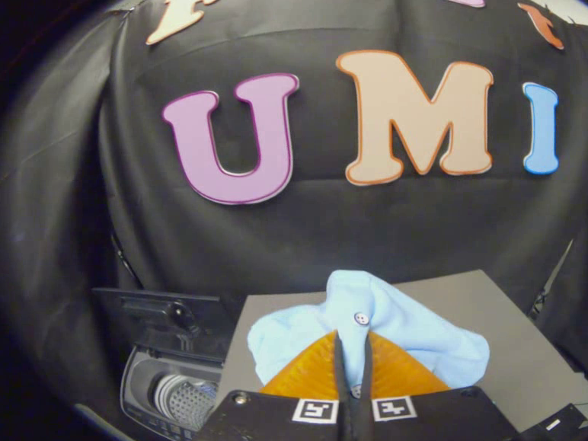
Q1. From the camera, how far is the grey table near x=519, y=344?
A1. 15.1 cm

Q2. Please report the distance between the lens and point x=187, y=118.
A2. 47.0 cm

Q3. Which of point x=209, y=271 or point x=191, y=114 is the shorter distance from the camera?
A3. Point x=191, y=114

